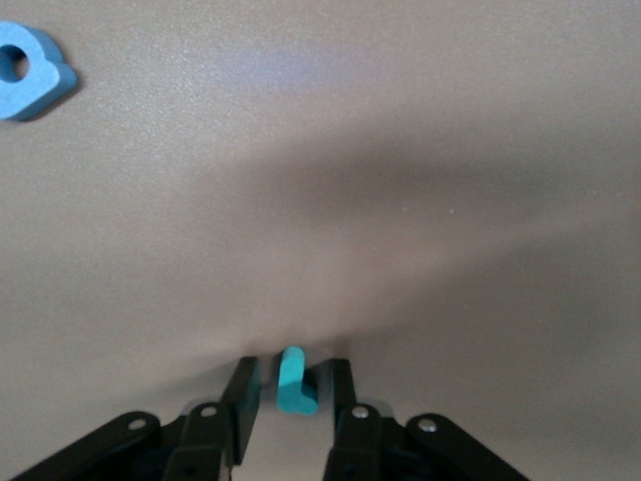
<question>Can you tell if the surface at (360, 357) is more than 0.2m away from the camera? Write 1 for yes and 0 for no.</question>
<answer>0</answer>
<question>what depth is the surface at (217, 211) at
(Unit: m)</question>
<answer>0.140</answer>
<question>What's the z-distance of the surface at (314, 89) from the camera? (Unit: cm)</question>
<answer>12.9</answer>
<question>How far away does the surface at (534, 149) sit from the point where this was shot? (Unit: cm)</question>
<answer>13.3</answer>
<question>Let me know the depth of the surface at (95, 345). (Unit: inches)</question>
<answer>6.1</answer>
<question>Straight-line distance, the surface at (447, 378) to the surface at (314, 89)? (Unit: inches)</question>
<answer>4.8</answer>
